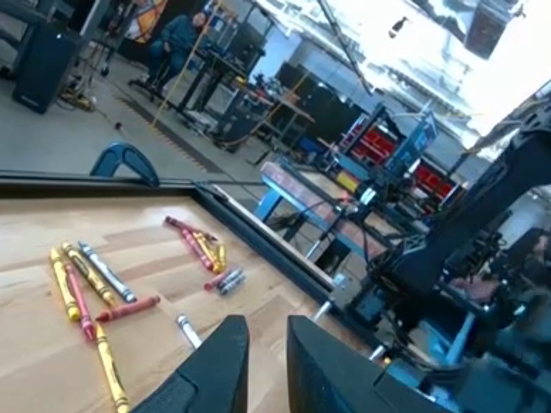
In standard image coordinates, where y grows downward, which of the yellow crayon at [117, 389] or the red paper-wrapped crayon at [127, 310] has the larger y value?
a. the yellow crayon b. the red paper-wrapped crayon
a
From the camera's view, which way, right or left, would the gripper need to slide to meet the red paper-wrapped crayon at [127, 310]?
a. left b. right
a
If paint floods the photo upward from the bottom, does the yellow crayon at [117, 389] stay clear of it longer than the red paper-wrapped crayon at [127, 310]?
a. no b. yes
a
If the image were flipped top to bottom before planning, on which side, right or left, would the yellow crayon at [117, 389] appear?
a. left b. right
a
